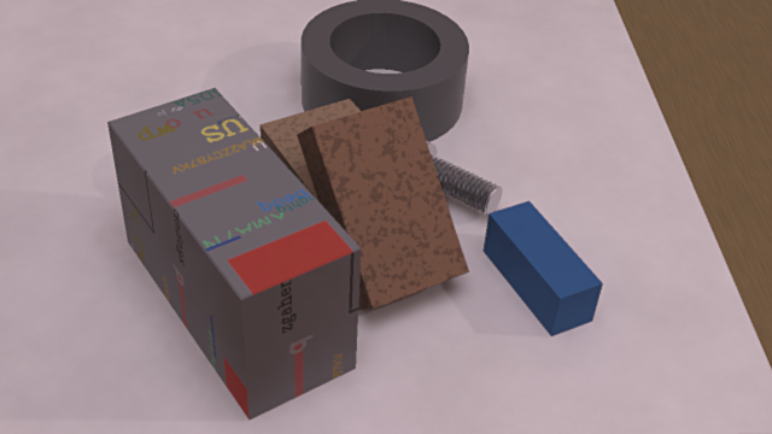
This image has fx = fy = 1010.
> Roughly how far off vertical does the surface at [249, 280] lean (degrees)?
90
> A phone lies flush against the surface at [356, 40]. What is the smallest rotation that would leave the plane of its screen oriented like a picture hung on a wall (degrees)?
0
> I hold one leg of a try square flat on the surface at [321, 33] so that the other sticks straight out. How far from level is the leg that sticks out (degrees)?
90
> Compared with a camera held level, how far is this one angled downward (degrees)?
42
